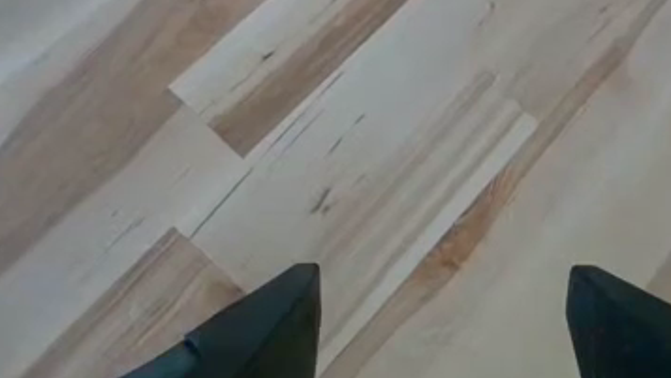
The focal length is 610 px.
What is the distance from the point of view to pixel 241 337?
0.077m

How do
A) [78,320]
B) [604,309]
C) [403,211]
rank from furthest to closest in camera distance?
[403,211] → [78,320] → [604,309]

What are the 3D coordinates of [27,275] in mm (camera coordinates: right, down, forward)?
(-121, 34, 253)

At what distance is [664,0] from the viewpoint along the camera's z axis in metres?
0.314

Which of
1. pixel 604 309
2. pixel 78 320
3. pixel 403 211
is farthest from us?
pixel 403 211

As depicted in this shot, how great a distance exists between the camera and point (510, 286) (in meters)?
0.279

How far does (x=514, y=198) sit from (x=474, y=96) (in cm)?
5.3

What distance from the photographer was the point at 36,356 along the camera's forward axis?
0.818 ft

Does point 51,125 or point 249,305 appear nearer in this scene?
point 249,305

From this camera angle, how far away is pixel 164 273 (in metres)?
0.260

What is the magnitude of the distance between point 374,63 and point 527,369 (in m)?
0.160

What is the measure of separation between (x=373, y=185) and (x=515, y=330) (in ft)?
0.312

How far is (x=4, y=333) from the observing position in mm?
249

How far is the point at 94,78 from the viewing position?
0.876 ft

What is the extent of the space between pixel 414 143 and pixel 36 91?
0.162 meters

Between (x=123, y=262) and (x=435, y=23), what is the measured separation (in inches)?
6.98

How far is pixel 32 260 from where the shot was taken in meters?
0.254

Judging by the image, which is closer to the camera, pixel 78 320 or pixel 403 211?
pixel 78 320

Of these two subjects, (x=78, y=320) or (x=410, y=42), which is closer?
(x=78, y=320)

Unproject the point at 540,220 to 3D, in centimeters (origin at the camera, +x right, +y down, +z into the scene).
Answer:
(9.9, 1.5, 28.6)

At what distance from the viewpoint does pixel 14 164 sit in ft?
0.846

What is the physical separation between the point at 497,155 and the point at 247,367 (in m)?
0.238

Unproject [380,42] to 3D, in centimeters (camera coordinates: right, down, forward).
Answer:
(2.2, -6.9, 28.7)
